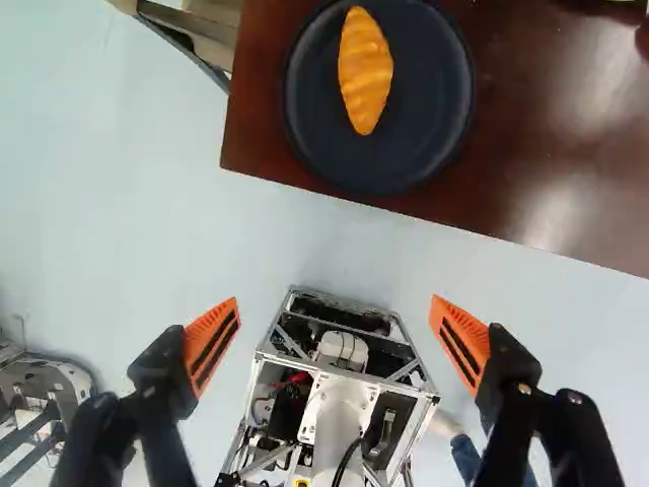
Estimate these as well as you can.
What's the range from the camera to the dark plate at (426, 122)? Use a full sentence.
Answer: The distance between the lens and the dark plate at (426, 122) is 34.5 cm.
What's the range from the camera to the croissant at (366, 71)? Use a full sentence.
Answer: The distance between the lens and the croissant at (366, 71) is 29.2 cm.
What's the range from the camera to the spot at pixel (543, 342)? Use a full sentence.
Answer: The distance between the lens and the spot at pixel (543, 342) is 122.1 cm.
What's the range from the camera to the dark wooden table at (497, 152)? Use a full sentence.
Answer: The distance between the lens and the dark wooden table at (497, 152) is 35.6 cm.
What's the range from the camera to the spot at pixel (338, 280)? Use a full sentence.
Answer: The distance between the lens and the spot at pixel (338, 280) is 114.6 cm.
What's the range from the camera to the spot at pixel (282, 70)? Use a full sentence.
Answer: The distance between the lens and the spot at pixel (282, 70) is 32.2 cm.
